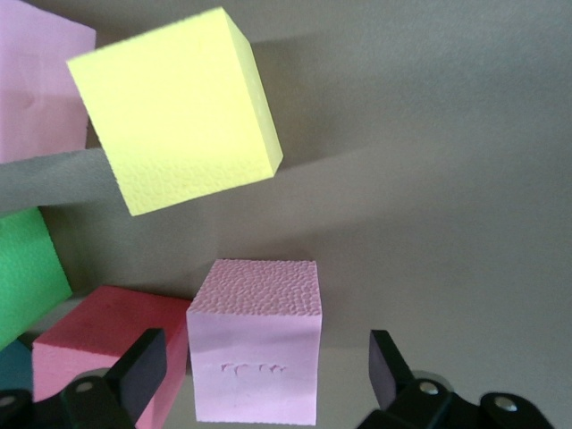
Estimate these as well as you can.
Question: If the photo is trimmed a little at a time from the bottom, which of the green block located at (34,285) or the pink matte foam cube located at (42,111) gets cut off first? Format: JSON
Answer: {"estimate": "the green block"}

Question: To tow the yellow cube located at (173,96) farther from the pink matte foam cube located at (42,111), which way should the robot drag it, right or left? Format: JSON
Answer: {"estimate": "right"}

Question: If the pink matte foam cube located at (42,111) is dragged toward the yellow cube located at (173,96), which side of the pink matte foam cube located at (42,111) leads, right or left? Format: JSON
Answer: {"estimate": "right"}

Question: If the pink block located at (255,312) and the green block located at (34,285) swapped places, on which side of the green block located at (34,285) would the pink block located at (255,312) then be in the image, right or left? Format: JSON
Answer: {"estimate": "left"}

